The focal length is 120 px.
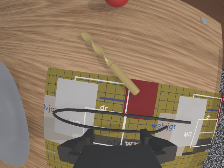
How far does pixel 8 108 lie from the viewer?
18.3 centimetres

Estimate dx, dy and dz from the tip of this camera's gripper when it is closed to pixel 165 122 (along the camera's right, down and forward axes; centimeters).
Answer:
(8.2, -0.2, 3.0)

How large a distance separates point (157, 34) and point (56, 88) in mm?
191

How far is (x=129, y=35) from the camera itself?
0.583 ft

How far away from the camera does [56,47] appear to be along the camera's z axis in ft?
0.597

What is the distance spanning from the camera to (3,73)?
171 mm

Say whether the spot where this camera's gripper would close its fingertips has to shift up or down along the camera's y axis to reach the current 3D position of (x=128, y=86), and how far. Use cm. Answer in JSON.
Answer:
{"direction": "up", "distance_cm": 6.3}

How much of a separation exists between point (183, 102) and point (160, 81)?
5.8 centimetres

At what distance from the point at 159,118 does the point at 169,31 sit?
14.8 centimetres

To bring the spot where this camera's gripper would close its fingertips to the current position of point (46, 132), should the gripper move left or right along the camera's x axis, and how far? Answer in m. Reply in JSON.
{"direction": "left", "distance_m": 0.130}

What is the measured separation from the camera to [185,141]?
17.4 cm

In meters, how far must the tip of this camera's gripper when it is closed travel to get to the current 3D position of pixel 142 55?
0.124

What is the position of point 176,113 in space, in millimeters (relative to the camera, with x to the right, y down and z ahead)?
(110, 50, 175)

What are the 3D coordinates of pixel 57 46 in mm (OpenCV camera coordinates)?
(-94, -64, 182)

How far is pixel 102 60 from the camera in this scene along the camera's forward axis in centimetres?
17.9

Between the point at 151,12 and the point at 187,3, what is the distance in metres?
1.229

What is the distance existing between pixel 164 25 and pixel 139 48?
6.7 centimetres

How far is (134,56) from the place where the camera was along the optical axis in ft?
0.582

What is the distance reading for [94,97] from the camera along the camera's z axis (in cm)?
18.0

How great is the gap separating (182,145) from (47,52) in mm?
304

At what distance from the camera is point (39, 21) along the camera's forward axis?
0.602ft

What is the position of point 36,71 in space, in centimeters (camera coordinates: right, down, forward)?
(-13.8, -2.2, 18.4)
